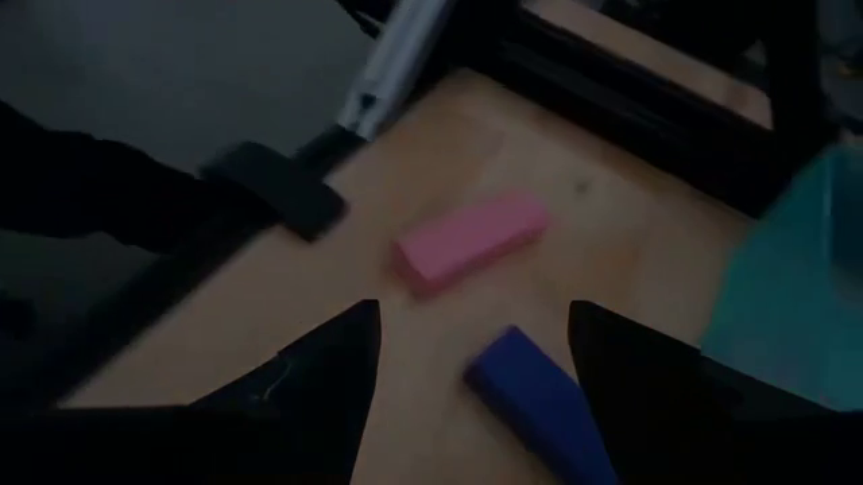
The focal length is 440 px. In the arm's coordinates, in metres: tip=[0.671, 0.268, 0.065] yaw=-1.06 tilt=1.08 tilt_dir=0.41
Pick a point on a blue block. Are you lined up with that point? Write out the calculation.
Blue block: pixel (526, 388)
Where the gripper would land, going straight down: (432, 405)
Gap right in the picture ≈ 0.029 m
Gap up in the picture ≈ 0.003 m
Picture right, in the arm's axes = (cos(yaw), sin(yaw)) = (cos(-1.06), sin(-1.06)) = (0.489, -0.872)
Picture up, in the arm's axes = (-sin(yaw), cos(yaw)) = (0.872, 0.489)
Move = gap right * picture right + gap up * picture up = 0.029 * (0.489, -0.872) + 0.003 * (0.872, 0.489) = (0.017, -0.024) m
New position = tip + move = (0.671, 0.268) + (0.017, -0.024) = (0.688, 0.244) m
Length of the move = sqrt(0.017^2 + (-0.024)^2) = 0.029 m
Lined up (within 0.02 m)? 0.029 >= 0.02, so no
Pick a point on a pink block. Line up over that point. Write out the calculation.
Pink block: pixel (460, 241)
Where the gripper would land, going straight down: (432, 405)
Gap right in the picture ≈ 0.008 m
Gap up in the picture ≈ 0.065 m
Picture right, in the arm's axes = (cos(yaw), sin(yaw)) = (cos(-1.06), sin(-1.06)) = (0.489, -0.872)
Picture up, in the arm's axes = (-sin(yaw), cos(yaw)) = (0.872, 0.489)
Move = gap right * picture right + gap up * picture up = 0.008 * (0.489, -0.872) + 0.065 * (0.872, 0.489) = (0.061, 0.025) m
New position = tip + move = (0.671, 0.268) + (0.061, 0.025) = (0.732, 0.293) m
Length of the move = sqrt(0.061^2 + 0.025^2) = 0.066 m
Lined up already (within 0.02 m)? 0.066 >= 0.02, so no
